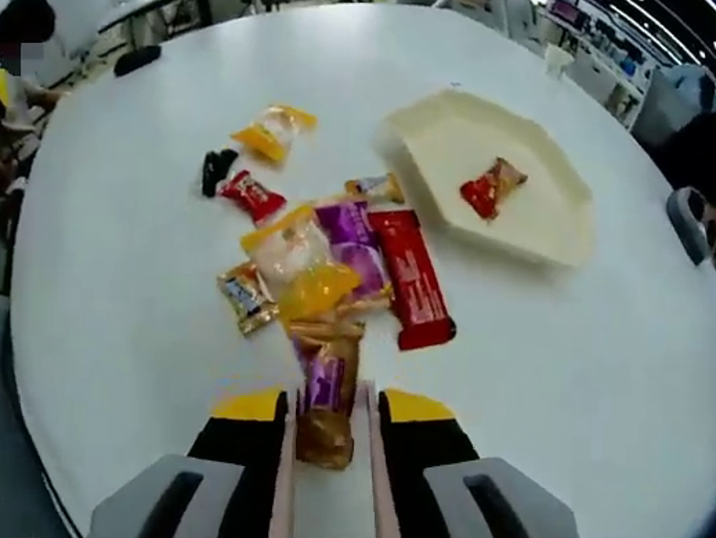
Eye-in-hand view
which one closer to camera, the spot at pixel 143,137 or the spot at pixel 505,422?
The spot at pixel 505,422
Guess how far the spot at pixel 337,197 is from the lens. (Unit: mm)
~209mm
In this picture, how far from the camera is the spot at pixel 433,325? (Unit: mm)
~168mm
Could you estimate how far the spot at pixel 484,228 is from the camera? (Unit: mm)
~210mm
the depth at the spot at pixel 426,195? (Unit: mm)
~224mm
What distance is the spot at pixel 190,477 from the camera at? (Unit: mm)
~46mm
